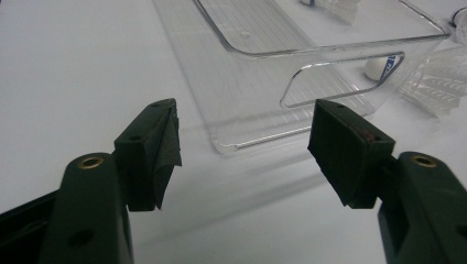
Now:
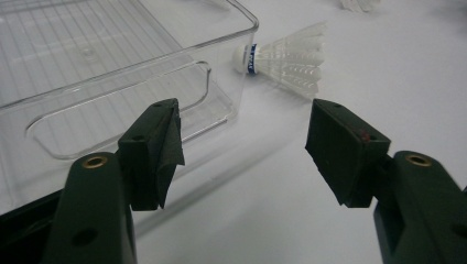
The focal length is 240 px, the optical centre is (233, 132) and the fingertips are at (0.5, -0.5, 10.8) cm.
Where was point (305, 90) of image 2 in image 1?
[440, 104]
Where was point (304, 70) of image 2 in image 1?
[449, 85]
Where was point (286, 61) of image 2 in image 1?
[430, 74]
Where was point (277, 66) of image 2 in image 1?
[416, 78]
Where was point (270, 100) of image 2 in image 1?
[399, 107]
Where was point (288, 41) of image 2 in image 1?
[432, 56]
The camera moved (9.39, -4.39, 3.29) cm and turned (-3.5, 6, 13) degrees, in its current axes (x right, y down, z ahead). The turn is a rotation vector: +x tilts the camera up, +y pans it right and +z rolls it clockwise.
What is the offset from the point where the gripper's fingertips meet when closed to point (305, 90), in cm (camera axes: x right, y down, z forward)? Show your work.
Same point in image 1: (440, 104)
Lens distortion: small
With the camera's turn undone = (440, 104) rotated by (3.5, -6, -13) degrees = (390, 51)
Disparity in x = 390 - 305 = 85 px
Pixels from centre = 390 - 233 = 157 px
Depth = (focal length * move right - pixels from centre * move ahead) / disparity = (240 * 9.39 - 157 * 3.29) / 85 = (2253.6 - 516.53) / 85 = 1737.07 / 85 = 20.4 cm
Right of the camera = (x - centre x) * depth / focal length = (305 - 233) * 20.4 / 240 = 6.1 cm
Down from the camera = (y - centre y) * depth / focal length = (90 - 132) * 20.4 / 240 = -3.6 cm
Offset = (right, down, depth) - fingertips = (6.1, -3.6, 20.4) - (0.5, -0.5, 10.8) = (5.6, -3.1, 9.6) cm
Between the fingers? no
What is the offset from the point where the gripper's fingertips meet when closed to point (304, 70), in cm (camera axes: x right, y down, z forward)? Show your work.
Same point in image 1: (449, 85)
Lens distortion: small
With the camera's turn undone = (449, 85) rotated by (3.5, -6, -13) degrees = (395, 32)
Disparity in x = 395 - 304 = 91 px
Pixels from centre = 395 - 233 = 162 px
Depth = (focal length * move right - pixels from centre * move ahead) / disparity = (240 * 9.39 - 162 * 3.29) / 91 = (2253.6 - 532.98) / 91 = 1720.62 / 91 = 18.9 cm
Right of the camera = (x - centre x) * depth / focal length = (304 - 233) * 18.9 / 240 = 5.6 cm
Down from the camera = (y - centre y) * depth / focal length = (70 - 132) * 18.9 / 240 = -4.9 cm
Offset = (right, down, depth) - fingertips = (5.6, -4.9, 18.9) - (0.5, -0.5, 10.8) = (5.1, -4.4, 8.1) cm
Between the fingers? no
